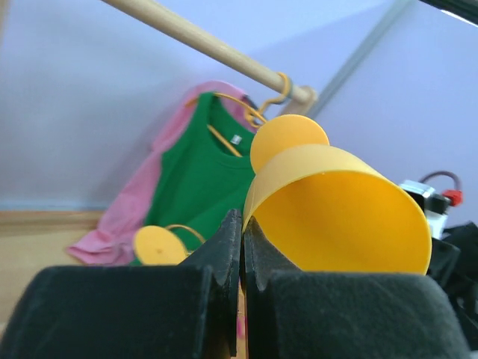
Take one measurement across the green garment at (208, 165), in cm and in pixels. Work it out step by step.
True span ≈ 25.8 cm
Endpoints: (191, 227), (224, 108)
Span in pixels = √((224 - 191)² + (227 - 108)²) = 123 px
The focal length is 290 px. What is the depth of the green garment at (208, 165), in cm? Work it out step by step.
Distance from the camera = focal length × true span / span in pixels = 290 × 25.8 / 123 = 60.8 cm
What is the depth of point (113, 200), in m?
0.773
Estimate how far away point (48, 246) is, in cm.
63.6
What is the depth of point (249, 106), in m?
0.584
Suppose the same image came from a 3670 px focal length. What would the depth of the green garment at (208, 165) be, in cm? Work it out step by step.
Distance from the camera = focal length × true span / span in pixels = 3670 × 25.8 / 123 = 769.8 cm
